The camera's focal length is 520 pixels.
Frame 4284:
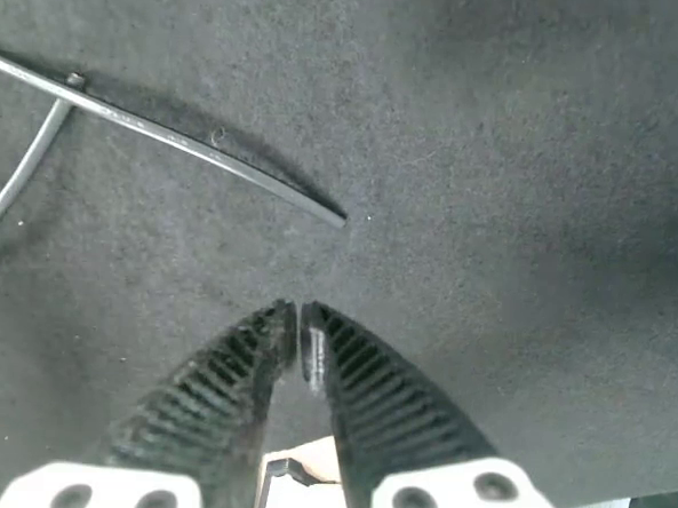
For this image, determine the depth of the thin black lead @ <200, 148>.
17.5cm
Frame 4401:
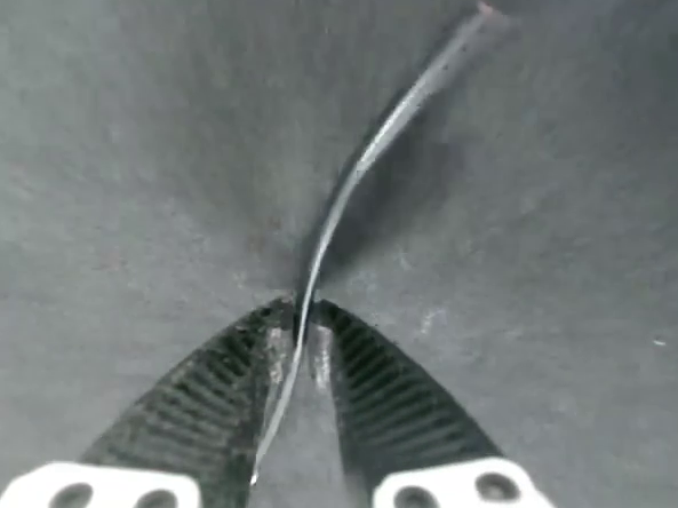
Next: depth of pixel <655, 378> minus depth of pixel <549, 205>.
2.7cm
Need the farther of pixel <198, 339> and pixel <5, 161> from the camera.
pixel <198, 339>
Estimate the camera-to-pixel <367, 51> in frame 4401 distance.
10.2cm
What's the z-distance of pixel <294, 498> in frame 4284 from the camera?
27.2cm
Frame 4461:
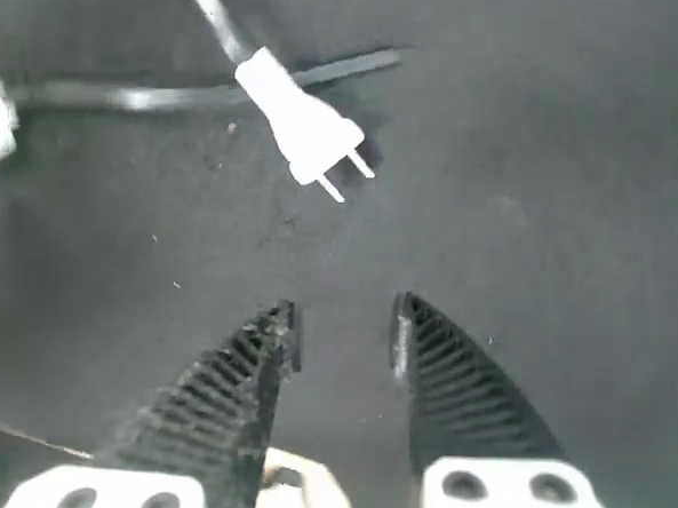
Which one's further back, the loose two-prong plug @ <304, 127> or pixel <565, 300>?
pixel <565, 300>
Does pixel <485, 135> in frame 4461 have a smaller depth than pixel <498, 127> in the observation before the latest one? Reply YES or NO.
NO
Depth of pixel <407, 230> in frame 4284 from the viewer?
19.0cm
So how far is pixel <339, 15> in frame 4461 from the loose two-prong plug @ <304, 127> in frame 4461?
3.4cm
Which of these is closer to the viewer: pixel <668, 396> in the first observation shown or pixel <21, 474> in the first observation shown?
pixel <668, 396> in the first observation shown
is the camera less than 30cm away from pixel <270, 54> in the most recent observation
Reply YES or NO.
YES
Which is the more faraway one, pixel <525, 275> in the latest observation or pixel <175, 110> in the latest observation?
pixel <525, 275> in the latest observation
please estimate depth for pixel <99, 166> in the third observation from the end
18.0cm
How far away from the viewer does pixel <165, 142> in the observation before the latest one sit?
11.2cm
